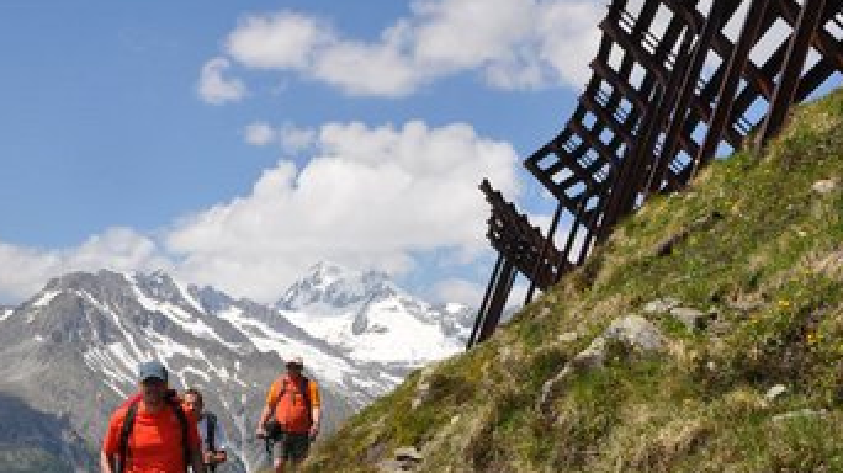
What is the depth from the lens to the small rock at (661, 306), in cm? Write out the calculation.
Opposite edges: (642, 309), (681, 302)
Physical span across the view ≈ 38.4 cm
Span in pixels = √((681 - 642)² + (309 - 302)²) = 40 px
Focal length ≈ 1000 px
Distance from the camera = focal length × physical span / span in pixels = 1000 × 38.4 / 40 = 960.0 cm
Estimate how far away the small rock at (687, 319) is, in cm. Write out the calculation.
Opposite edges: (670, 309), (707, 325)
Physical span across the view ≈ 36.8 cm
Span in pixels = √((707 - 670)² + (325 - 309)²) = 40 px
Distance from the camera = focal length × physical span / span in pixels = 1000 × 36.8 / 40 = 920.0 cm
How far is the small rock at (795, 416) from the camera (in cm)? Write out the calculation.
Opposite edges: (771, 418), (826, 412)
Physical span across the view ≈ 37.3 cm
Span in pixels = √((826 - 771)² + (418 - 412)²) = 55 px
Distance from the camera = focal length × physical span / span in pixels = 1000 × 37.3 / 55 = 678.2 cm
